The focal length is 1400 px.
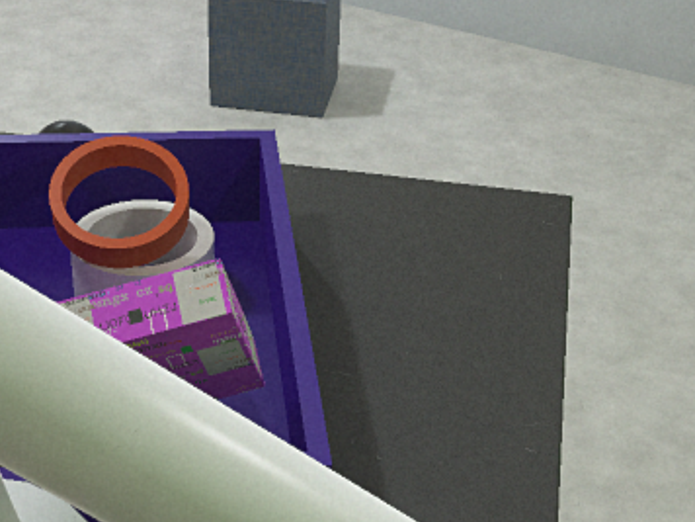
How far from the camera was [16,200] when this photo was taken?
104.7cm

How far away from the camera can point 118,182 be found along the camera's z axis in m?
1.049

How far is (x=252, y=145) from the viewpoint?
3.432 feet

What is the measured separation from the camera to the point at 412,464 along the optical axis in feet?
2.804

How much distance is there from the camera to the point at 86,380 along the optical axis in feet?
1.455

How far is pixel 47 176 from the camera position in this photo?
1040 millimetres

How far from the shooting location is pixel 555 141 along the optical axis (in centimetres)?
292.0

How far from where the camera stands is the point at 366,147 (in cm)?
286.5

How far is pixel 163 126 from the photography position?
290.7 cm
